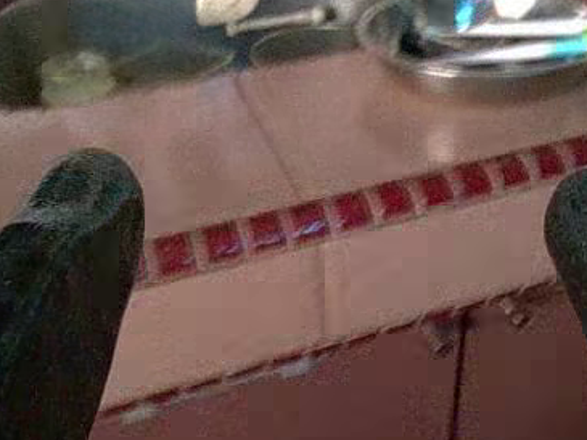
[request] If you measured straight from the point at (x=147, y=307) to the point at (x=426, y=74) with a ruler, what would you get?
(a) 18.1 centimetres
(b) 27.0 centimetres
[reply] a
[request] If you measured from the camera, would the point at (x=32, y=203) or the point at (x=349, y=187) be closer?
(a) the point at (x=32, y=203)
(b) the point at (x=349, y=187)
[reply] a
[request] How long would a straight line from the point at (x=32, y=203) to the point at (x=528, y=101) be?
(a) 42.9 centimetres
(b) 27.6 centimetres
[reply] b
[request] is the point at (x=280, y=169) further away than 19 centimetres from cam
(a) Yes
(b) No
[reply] a
